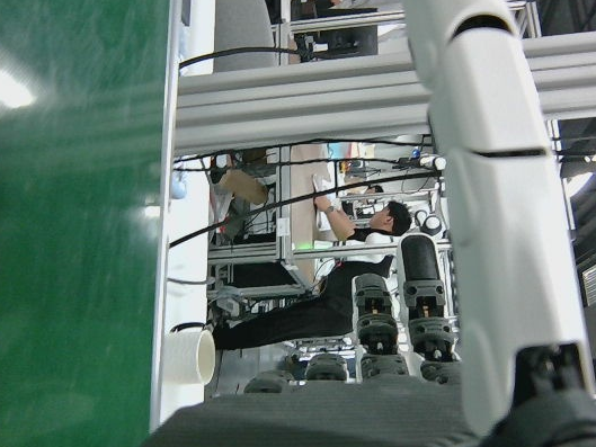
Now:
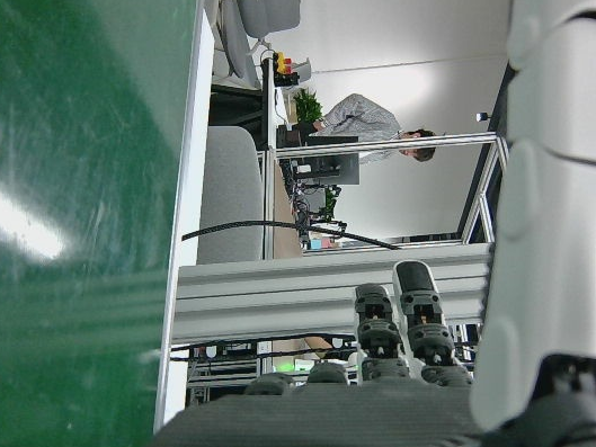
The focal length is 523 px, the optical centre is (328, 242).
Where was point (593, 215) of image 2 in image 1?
moved
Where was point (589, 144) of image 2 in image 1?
moved
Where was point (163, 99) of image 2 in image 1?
out of view
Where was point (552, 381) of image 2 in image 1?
on the gripper
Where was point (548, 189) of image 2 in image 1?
moved
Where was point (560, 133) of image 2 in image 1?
moved
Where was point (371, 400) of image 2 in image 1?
on the gripper
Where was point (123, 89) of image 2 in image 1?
out of view
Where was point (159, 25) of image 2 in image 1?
out of view
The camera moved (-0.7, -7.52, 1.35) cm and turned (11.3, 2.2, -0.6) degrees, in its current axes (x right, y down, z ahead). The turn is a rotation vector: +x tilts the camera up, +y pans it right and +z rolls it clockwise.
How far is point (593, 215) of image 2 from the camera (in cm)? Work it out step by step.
In image 1: it moved, so can't triangulate
Estimated depth ~ 6.3 cm
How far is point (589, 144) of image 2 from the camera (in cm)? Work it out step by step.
In image 1: it moved, so can't triangulate
Estimated depth ~ 6.5 cm
